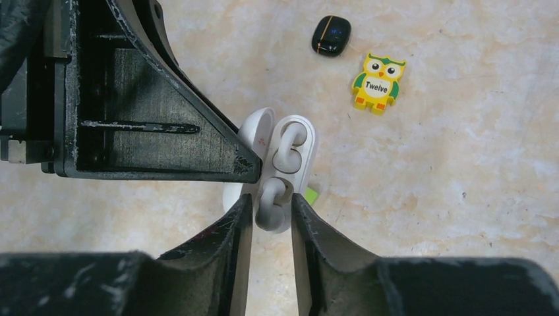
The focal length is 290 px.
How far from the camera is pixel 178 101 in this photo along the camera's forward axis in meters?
0.131

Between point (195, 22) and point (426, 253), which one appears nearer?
point (426, 253)

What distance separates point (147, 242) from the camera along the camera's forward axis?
378 millimetres

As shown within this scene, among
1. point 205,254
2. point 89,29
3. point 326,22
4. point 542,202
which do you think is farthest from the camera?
point 326,22

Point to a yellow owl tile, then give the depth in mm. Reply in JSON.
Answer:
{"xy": [378, 83], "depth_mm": 341}

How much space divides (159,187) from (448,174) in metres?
0.365

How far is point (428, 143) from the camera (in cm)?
33.3

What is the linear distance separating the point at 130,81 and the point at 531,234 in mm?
388

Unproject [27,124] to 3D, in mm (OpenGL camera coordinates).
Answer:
(-101, 14, -112)

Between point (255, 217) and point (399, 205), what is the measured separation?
0.758 ft

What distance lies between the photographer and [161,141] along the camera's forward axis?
0.133 m

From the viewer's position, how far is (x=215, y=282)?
0.060 metres

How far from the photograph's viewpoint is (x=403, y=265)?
33 millimetres

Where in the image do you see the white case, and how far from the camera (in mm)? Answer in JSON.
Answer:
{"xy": [305, 164], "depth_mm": 152}

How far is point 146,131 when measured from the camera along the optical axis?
130 millimetres

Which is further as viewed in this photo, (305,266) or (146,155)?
(146,155)

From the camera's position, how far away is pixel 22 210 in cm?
42.8

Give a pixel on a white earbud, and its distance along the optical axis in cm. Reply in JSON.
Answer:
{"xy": [269, 214], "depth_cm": 14.8}

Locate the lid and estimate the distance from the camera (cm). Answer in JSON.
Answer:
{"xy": [256, 131], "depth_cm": 13.7}

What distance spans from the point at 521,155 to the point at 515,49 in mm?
130

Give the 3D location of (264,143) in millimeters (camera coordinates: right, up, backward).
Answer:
(-8, 8, -148)
